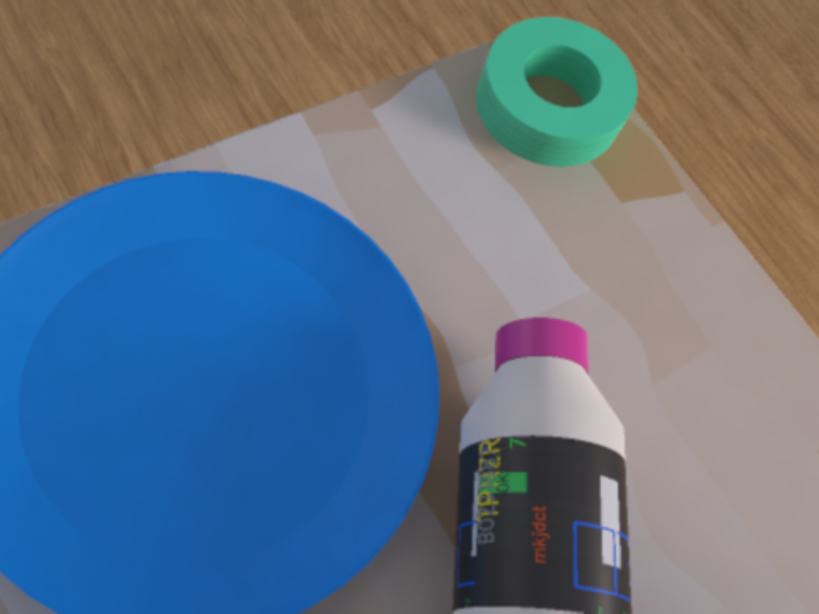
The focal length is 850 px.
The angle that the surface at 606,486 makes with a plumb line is 60°.
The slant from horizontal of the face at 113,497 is 0°.
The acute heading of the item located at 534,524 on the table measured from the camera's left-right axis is 86°.
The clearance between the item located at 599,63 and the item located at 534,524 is 8.9 centimetres.
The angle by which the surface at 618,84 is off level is 0°.
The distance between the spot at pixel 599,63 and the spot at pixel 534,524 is 20.2 centimetres.
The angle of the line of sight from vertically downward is 27°.
